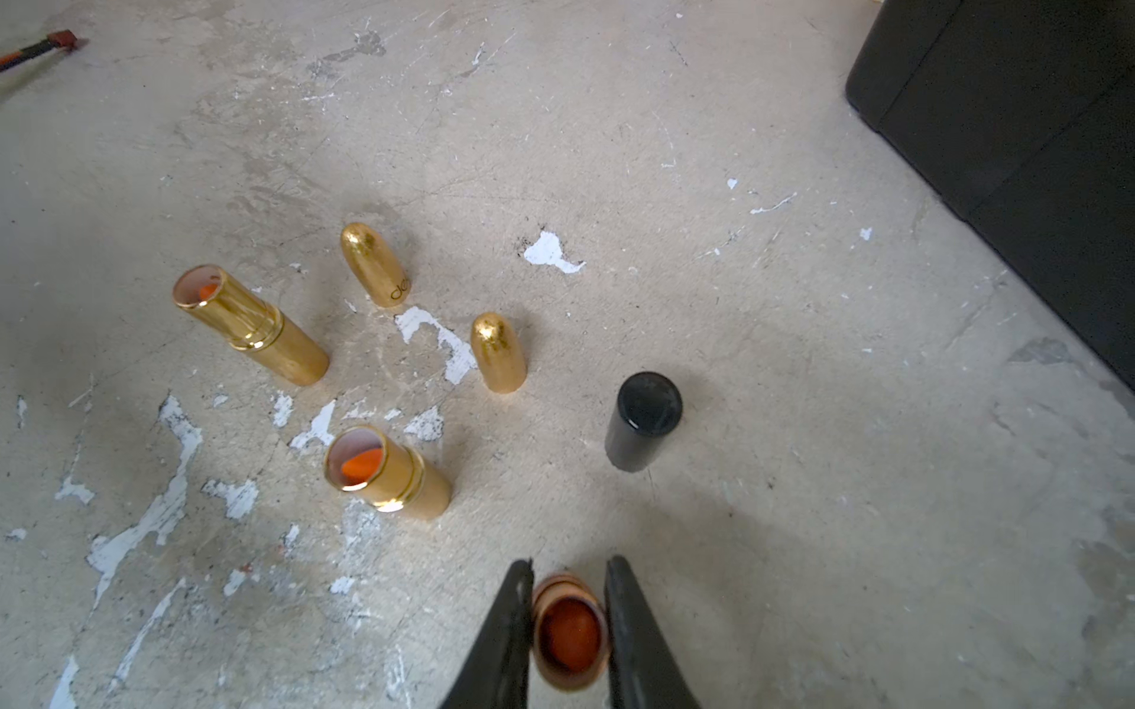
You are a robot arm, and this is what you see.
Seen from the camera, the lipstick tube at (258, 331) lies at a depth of 14.2cm.
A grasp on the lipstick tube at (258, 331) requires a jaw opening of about 1.9cm.
